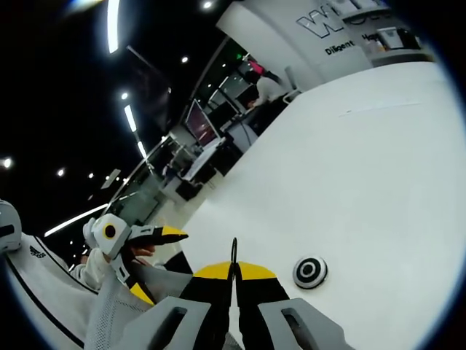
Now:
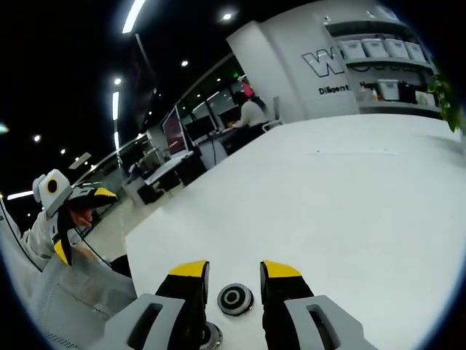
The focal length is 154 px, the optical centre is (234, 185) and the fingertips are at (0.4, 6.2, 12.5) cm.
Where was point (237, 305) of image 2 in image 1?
[313, 278]
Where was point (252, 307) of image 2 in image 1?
[327, 277]
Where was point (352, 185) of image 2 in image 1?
[388, 140]
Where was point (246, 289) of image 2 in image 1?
[321, 260]
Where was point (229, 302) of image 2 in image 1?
[305, 276]
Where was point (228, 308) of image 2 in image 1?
[305, 282]
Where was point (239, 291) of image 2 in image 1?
[314, 262]
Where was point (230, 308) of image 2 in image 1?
[306, 282]
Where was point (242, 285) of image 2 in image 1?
[317, 256]
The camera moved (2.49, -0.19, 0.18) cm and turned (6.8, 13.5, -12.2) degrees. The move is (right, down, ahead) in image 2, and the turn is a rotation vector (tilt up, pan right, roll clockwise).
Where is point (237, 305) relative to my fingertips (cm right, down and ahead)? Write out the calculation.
Same point in image 1: (313, 278)
Lens distortion: too large to triangulate
Depth by eye ≈ 13.1 cm
Right of the camera ≈ 0.2 cm
Down from the camera ≈ 13.1 cm
Offset = (right, down, depth) − fingertips = (0.2, 13.1, 13.1) − (0.4, 6.2, 12.5) = (-0.2, 6.9, 0.6) cm
Between the fingers? no
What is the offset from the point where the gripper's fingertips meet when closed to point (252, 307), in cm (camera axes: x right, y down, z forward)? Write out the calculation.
Same point in image 1: (327, 277)
Lens distortion: too large to triangulate
Depth by eye ≈ 13.9 cm
Right of the camera ≈ 2.1 cm
Down from the camera ≈ 14.2 cm
Offset = (right, down, depth) − fingertips = (2.1, 14.2, 13.9) − (0.4, 6.2, 12.5) = (1.7, 8.0, 1.4) cm
Between the fingers? no
